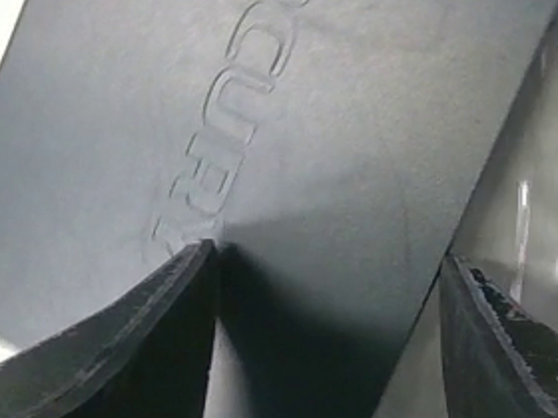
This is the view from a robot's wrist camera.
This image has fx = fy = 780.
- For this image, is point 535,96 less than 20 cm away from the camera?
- yes
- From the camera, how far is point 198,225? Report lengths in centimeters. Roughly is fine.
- The camera is 16 cm from point 198,225.
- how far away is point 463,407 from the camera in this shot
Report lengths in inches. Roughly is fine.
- About 5 in from the camera.
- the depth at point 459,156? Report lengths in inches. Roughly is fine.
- Around 6 in.
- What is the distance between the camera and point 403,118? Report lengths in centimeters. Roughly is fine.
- Close to 14 cm.
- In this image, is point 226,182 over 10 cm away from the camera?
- yes
